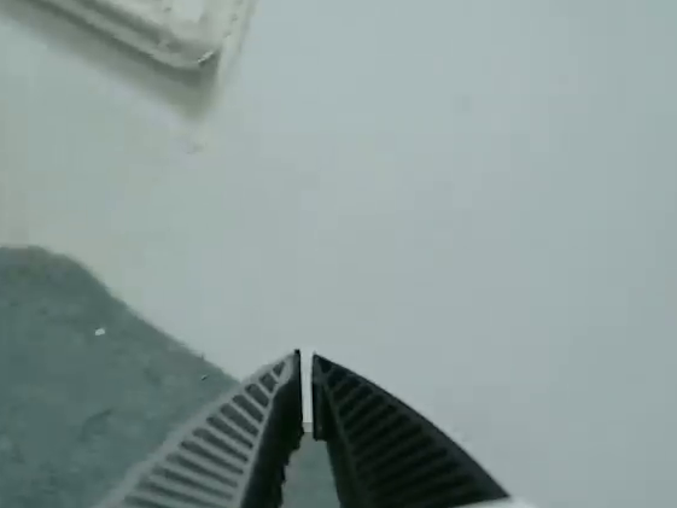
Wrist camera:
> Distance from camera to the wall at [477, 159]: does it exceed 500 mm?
no
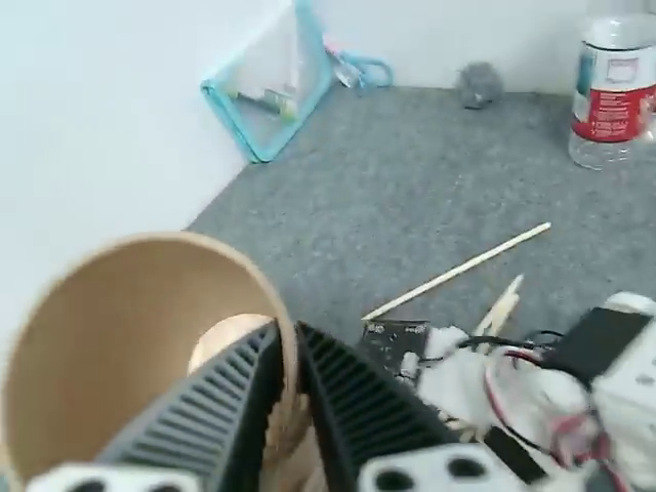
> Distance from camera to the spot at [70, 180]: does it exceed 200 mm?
yes
